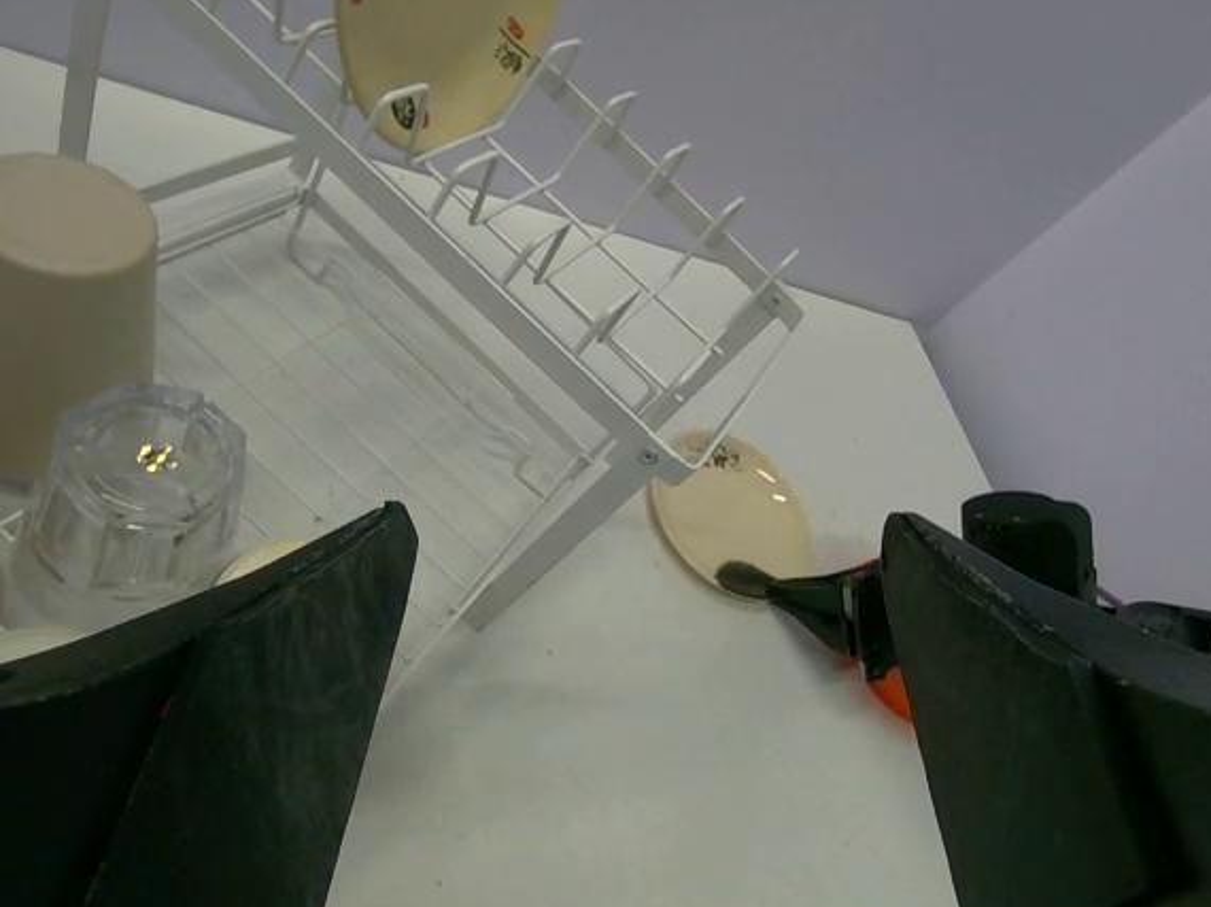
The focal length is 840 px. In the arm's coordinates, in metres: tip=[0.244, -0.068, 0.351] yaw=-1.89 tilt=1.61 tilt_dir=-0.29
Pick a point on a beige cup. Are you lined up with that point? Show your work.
Beige cup: pixel (77, 230)
Spot straight below the gripper: (235, 897)
Offset right in the picture ≈ -0.153 m
Offset up in the picture ≈ 0.169 m
Picture right, in the arm's axes = (cos(yaw), sin(yaw)) = (cos(-1.89), sin(-1.89)) = (-0.314, -0.949)
Picture up, in the arm's axes = (-sin(yaw), cos(yaw)) = (0.949, -0.314)
Move = offset right * picture right + offset up * picture up = -0.153 * (-0.314, -0.949) + 0.169 * (0.949, -0.314) = (0.208, 0.092) m
Goal = tip + move = (0.244, -0.068) + (0.208, 0.092) = (0.452, 0.024) m
Distance to move = sqrt(0.208^2 + 0.092^2) = 0.227 m
Lined up (within 0.02 m)? 0.227 >= 0.02, so no
